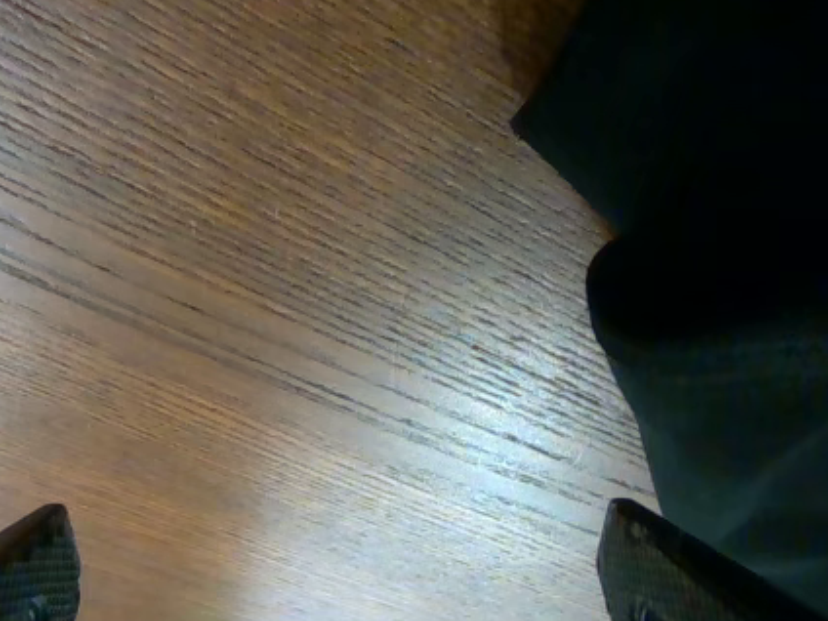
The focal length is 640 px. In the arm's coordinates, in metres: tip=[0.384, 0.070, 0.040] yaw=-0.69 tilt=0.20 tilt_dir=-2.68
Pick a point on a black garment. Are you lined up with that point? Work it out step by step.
Black garment: at (743, 114)
Going straight down, the gripper lands at: (359, 333)
Offset right in the image ≈ 0.056 m
Offset up in the image ≈ 0.054 m
Image right, in the arm's axes = (cos(yaw), sin(yaw)) = (cos(-0.69), sin(-0.69)) = (0.771, -0.637)
Image up, in the arm's axes = (-sin(yaw), cos(yaw)) = (0.637, 0.771)
Move = offset right · image right + offset up · image up = 0.056 · (0.771, -0.637) + 0.054 · (0.637, 0.771) = (0.078, 0.006) m
Goal = tip + move = (0.384, 0.070) + (0.078, 0.006) = (0.462, 0.076) m
Distance to move = √(0.078² + 0.006²) = 0.078 m
Lined up (within 0.02 m)? 0.078 ≥ 0.02, so no
